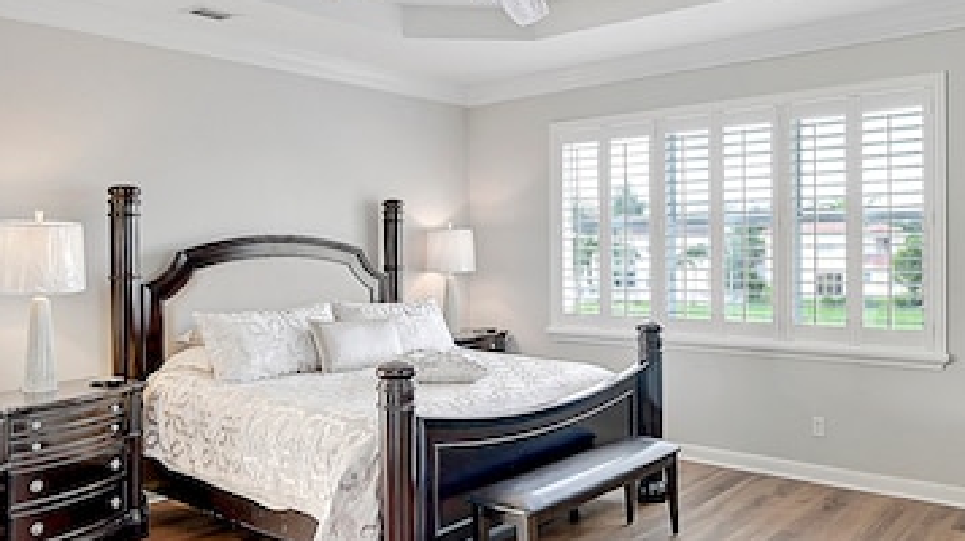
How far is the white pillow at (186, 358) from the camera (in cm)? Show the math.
Endpoints: (155, 373), (209, 374)
Real size: about 28.7 cm
Size in the image = sqrt((209 - 155)^2 + (374 - 373)^2) = 54 px
Focal length: about 850 px
Distance = focal length * real size / size in the image = 850 * 28.7 / 54 = 451.8 cm
